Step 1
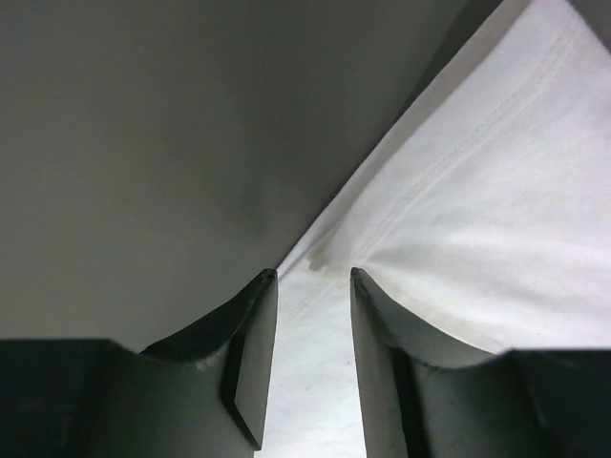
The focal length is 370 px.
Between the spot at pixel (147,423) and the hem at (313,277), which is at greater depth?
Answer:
hem at (313,277)
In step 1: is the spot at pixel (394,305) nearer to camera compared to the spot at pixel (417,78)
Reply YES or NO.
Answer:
YES.
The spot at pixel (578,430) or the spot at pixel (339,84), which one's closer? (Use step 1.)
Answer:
spot at pixel (578,430)
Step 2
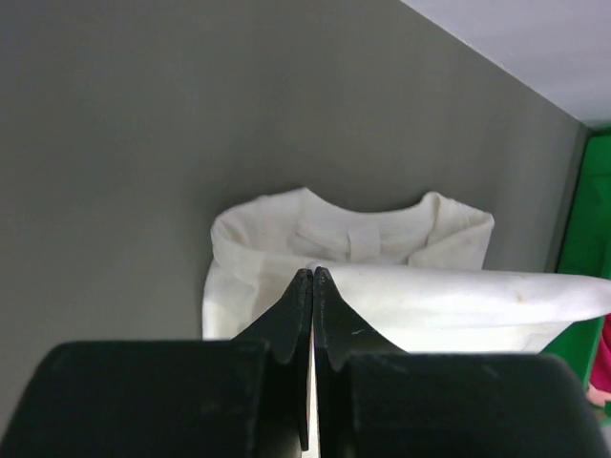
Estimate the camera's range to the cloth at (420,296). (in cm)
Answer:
19
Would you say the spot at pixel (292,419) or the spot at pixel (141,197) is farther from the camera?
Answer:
spot at pixel (141,197)
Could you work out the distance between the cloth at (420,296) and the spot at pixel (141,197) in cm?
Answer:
15
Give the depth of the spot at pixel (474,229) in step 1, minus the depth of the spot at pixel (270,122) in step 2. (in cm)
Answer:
-6
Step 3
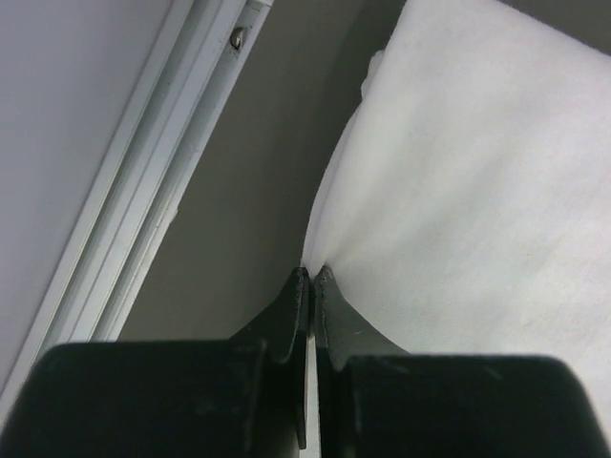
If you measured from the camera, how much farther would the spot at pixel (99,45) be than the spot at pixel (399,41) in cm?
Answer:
3
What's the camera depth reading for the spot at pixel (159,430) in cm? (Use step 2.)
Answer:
3
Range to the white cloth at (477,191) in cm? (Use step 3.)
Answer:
15
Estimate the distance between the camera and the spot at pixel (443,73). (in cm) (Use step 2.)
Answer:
30
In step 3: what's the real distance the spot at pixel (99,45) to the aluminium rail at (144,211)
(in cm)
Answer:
8
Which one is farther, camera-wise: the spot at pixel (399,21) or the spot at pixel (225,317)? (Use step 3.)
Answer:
spot at pixel (225,317)
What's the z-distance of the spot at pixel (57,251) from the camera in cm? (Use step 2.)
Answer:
17
